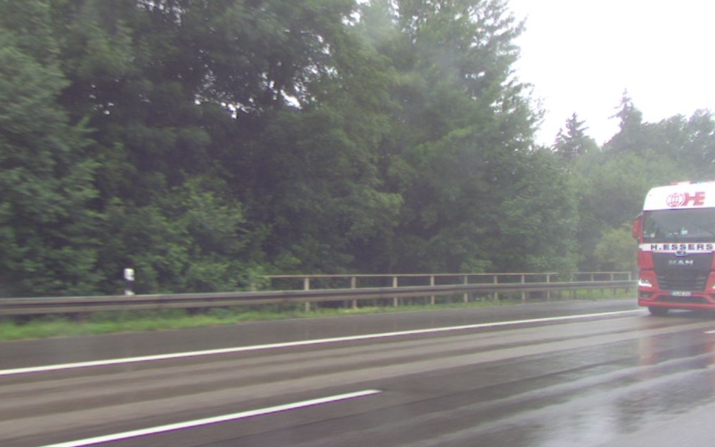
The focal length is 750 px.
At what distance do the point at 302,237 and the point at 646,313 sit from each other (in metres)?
13.9

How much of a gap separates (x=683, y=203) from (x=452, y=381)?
16526 mm

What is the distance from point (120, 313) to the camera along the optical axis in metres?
15.4

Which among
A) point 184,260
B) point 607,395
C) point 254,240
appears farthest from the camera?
point 254,240

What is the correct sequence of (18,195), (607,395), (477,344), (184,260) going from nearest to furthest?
(607,395) → (477,344) → (18,195) → (184,260)

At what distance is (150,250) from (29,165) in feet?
16.7

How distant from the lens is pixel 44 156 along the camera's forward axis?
16.8 m

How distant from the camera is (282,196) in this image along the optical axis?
25843 mm

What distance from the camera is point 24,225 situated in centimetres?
1667

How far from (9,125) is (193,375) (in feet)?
32.0

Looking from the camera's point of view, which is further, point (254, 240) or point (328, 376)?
point (254, 240)

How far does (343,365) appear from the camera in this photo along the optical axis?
10588 millimetres

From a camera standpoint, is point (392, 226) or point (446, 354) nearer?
point (446, 354)

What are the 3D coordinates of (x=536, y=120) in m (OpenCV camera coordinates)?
(8.99, -5.09, 41.62)

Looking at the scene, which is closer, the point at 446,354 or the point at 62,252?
the point at 446,354

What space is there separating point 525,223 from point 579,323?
1504 cm

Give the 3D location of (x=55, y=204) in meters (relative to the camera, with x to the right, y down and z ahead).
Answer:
(-7.39, -0.48, 17.46)

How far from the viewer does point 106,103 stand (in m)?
24.0

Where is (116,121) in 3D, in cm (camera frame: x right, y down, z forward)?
(-698, -288, 2103)

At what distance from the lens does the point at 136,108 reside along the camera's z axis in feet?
73.6

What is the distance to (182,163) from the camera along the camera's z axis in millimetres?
23764

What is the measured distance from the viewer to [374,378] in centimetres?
946

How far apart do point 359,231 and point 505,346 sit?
71.4ft
